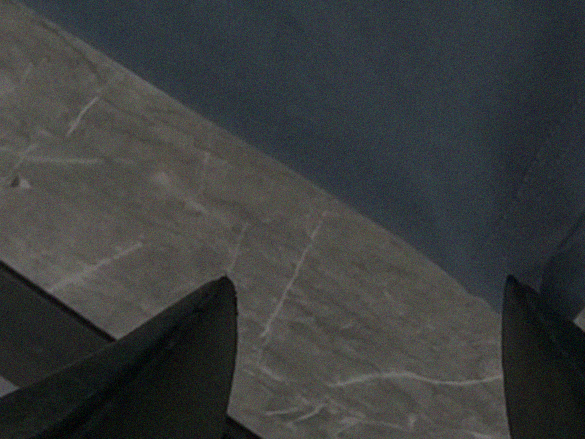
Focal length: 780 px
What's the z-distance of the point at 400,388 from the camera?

0.293 m

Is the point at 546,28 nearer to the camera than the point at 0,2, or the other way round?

the point at 546,28

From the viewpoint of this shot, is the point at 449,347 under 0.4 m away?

yes

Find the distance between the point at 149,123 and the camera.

0.263 m

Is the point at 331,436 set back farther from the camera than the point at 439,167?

yes

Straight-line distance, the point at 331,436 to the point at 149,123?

0.164 m

